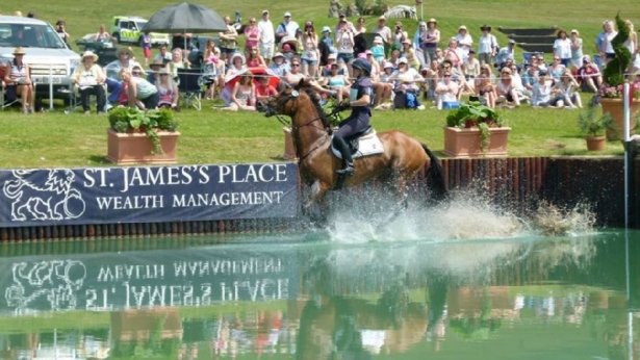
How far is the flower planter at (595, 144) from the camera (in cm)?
2442.2
